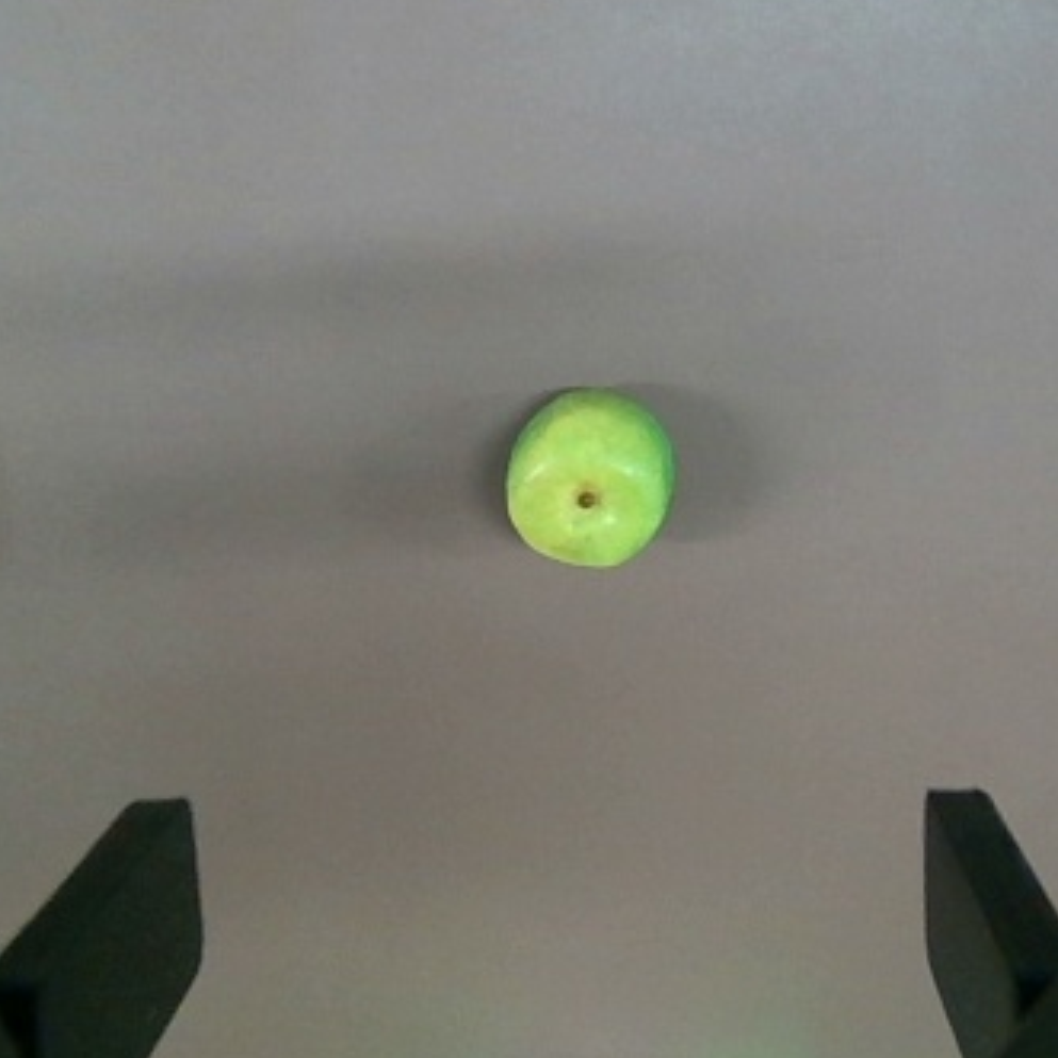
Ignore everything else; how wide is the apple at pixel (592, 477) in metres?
About 0.077 m
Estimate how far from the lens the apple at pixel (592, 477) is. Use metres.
About 0.556 m
